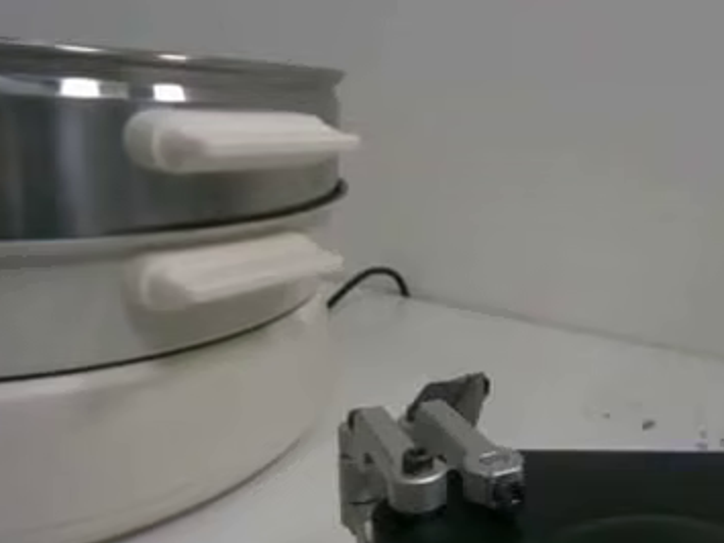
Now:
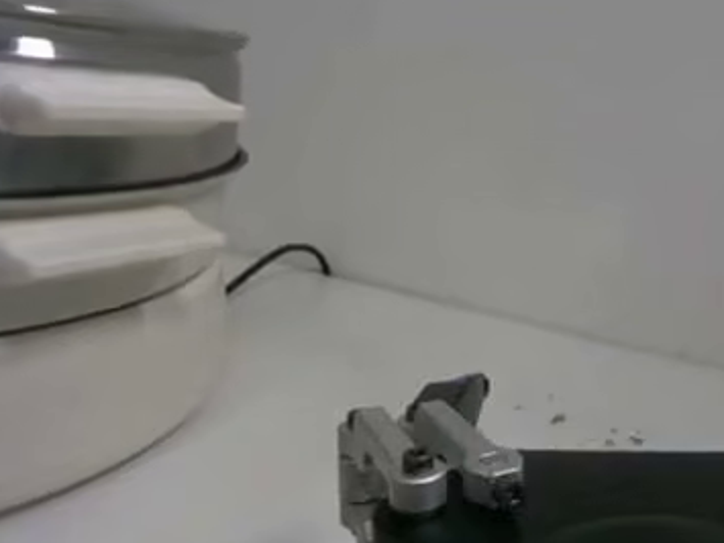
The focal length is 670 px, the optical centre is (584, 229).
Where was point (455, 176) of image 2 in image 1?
[526, 194]
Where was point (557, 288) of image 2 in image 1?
[631, 299]
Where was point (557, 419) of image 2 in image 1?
[647, 425]
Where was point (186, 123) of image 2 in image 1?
[313, 154]
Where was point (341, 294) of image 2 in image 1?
[418, 314]
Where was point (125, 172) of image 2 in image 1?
[255, 203]
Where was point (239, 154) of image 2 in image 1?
[340, 183]
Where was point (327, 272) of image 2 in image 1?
[405, 294]
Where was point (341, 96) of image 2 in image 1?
[413, 124]
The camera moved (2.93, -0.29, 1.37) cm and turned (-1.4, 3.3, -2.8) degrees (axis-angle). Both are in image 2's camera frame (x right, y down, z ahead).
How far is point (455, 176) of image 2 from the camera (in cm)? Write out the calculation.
Same point in image 1: (526, 194)
Lens distortion: small
With the camera's turn undone = (526, 194) rotated by (1.4, -3.3, 2.8) degrees = (489, 174)
Parallax in x = 489 - 455 = 34 px
Pixels from centre = 489 - 584 = -95 px
Depth = (focal length * move right - pixels from centre * move ahead) / parallax = (670 * 2.93 - (-95) * 1.37) / 34 = (1963.1 - (-130.15)) / 34 = 2093.25 / 34 = 61.6 cm
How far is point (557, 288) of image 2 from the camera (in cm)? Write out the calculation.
Same point in image 1: (631, 299)
Lens distortion: small
With the camera's turn undone = (631, 299) rotated by (1.4, -3.3, 2.8) degrees = (589, 284)
Parallax in x = 589 - 557 = 32 px
Pixels from centre = 589 - 584 = 5 px
Depth = (focal length * move right - pixels from centre * move ahead) / parallax = (670 * 2.93 - 5 * 1.37) / 32 = (1963.1 - 6.85) / 32 = 1956.25 / 32 = 61.1 cm
